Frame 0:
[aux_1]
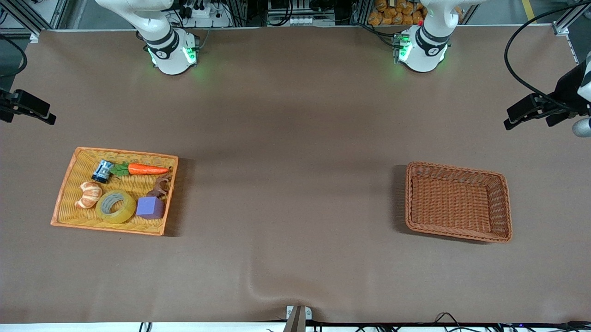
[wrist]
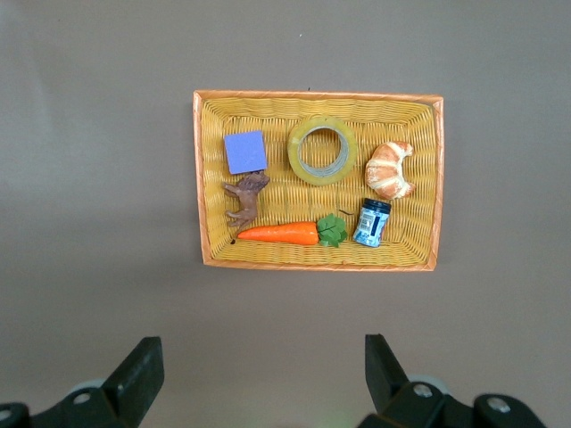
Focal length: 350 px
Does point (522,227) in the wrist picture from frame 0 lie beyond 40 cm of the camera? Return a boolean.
True

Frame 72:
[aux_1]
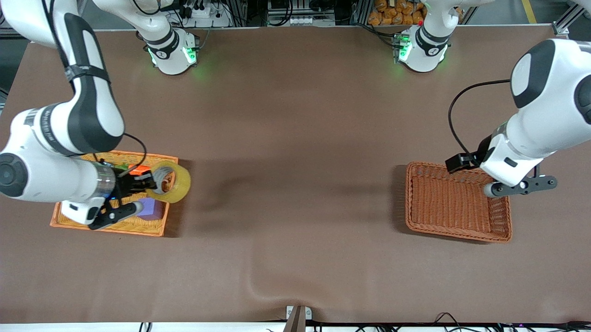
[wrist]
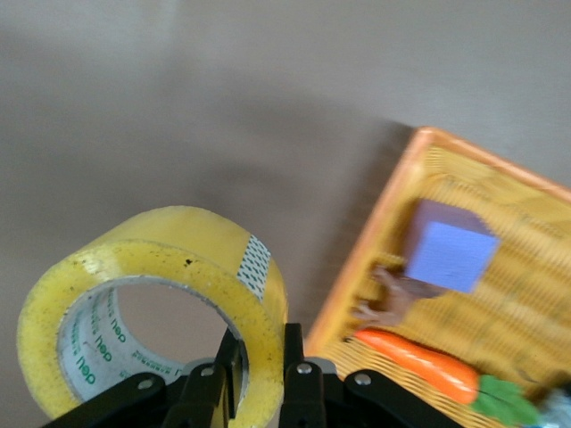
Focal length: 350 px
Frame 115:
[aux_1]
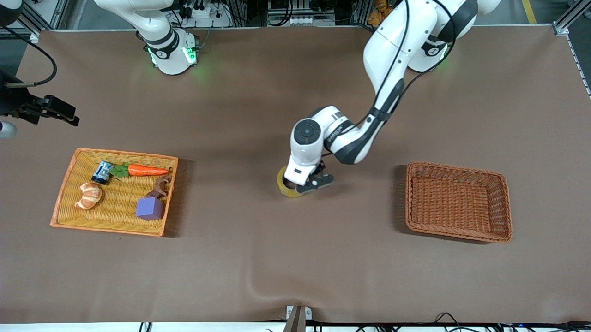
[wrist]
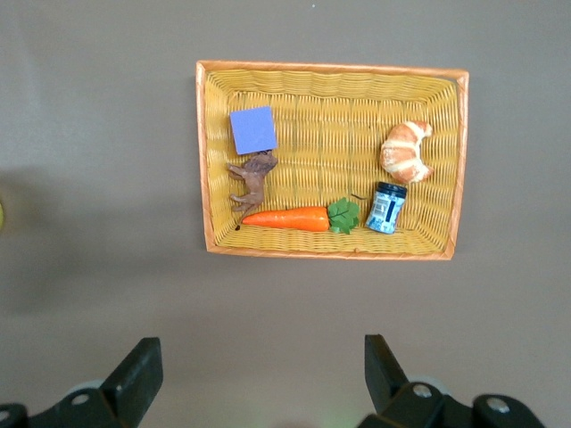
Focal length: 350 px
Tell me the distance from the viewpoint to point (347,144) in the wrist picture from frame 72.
~36.7 cm.

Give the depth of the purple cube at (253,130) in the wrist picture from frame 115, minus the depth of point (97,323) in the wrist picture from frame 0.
-15.4 cm.

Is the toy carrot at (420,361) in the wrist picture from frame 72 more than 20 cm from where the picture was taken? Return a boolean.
True

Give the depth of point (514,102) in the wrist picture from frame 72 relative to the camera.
~32.7 cm.

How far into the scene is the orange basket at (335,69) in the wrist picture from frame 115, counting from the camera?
~47.8 cm.

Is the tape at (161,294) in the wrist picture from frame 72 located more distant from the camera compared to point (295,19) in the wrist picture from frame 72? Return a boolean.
True

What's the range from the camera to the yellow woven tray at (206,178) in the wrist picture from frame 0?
~55.8 cm.

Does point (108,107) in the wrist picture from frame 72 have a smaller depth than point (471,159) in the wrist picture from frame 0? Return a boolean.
True

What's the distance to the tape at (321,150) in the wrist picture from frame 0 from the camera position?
~60.7 cm.

